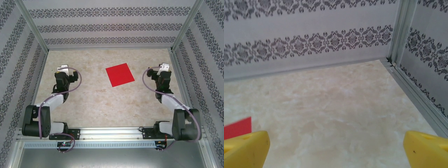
distance, fingertips to the red sheet near (237, 128) - 12.0 in
